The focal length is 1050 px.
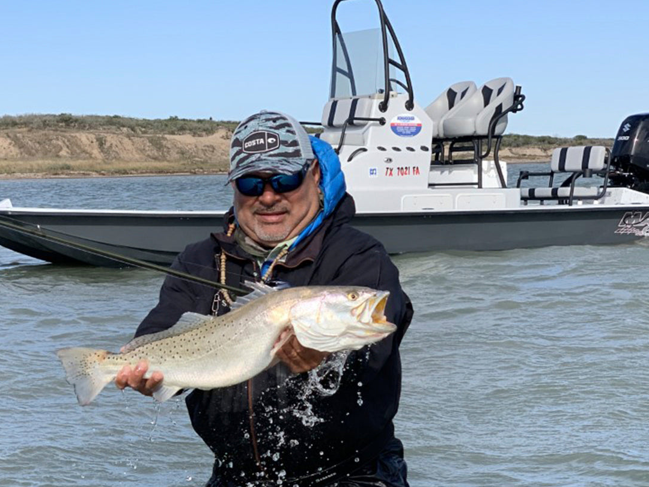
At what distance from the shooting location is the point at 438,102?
15984 millimetres

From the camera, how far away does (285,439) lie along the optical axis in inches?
140

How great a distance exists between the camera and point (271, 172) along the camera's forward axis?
3.53 metres

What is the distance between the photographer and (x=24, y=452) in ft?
20.6

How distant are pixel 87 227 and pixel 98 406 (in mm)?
6643

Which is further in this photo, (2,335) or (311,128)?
(311,128)

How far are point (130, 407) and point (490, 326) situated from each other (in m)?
4.08

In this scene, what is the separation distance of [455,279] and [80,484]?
7771 mm

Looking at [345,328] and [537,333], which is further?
[537,333]

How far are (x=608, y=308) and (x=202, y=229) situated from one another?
5.42 metres

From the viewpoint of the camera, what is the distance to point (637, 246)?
15.6m

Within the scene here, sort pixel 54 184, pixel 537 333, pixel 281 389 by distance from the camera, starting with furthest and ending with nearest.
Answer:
pixel 54 184, pixel 537 333, pixel 281 389

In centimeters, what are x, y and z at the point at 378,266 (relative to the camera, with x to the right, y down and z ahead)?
(17, 8, 343)

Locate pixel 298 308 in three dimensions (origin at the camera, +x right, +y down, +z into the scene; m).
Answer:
(-0.07, 0.18, 2.90)

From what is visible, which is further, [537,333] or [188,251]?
[537,333]

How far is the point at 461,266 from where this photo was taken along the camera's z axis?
45.5 feet

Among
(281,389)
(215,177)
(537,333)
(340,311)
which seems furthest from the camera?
(215,177)

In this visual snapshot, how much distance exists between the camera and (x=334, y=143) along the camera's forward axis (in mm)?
14667

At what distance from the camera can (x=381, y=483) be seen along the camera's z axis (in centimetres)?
366

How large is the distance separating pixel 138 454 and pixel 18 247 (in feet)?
29.8

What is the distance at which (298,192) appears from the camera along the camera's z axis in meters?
3.58

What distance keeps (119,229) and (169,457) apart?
7.70 m

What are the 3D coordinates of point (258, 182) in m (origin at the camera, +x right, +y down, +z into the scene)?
(-0.22, -0.21, 3.54)
